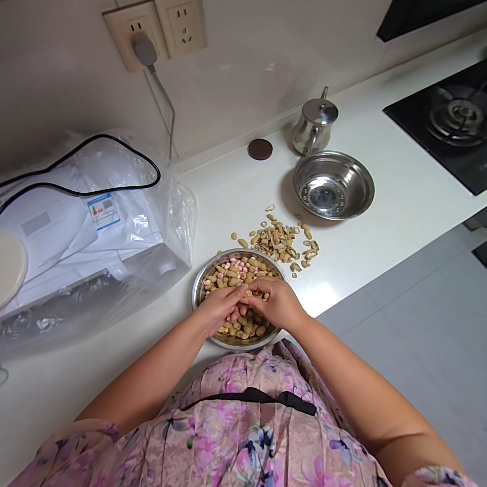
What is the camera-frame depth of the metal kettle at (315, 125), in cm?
67.9
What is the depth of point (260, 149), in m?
0.73
